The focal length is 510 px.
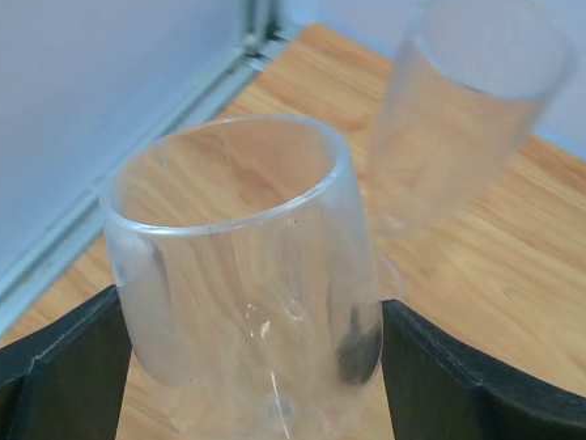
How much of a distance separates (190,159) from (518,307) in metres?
0.29

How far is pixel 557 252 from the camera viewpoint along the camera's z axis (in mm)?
384

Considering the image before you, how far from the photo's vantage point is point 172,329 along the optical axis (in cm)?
11.5

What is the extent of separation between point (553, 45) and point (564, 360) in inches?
8.85

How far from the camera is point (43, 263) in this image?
0.34 m

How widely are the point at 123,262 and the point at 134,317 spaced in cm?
1.5

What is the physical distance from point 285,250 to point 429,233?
286mm

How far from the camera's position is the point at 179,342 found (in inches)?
4.58

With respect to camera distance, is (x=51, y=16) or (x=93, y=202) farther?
(x=93, y=202)

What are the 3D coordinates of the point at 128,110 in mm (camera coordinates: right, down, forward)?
(-133, -88, 408)

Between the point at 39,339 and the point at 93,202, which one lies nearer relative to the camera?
the point at 39,339

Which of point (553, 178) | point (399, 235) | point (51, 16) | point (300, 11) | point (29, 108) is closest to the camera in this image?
point (51, 16)

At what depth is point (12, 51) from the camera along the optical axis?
281 mm

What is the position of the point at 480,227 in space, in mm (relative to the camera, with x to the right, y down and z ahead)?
(139, 6, 388)

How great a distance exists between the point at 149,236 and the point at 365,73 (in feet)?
1.26

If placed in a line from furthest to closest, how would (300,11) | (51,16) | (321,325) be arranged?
(300,11)
(51,16)
(321,325)

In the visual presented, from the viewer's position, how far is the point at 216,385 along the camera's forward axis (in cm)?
11.9

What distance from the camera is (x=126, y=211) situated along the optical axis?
12.9cm

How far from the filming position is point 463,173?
40.9 cm

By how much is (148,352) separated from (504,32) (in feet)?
1.26

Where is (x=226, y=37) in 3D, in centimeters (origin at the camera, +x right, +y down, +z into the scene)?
(-6.3, -17.3, 48.9)

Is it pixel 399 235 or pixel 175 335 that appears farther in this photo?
pixel 399 235

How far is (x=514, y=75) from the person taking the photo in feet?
1.38
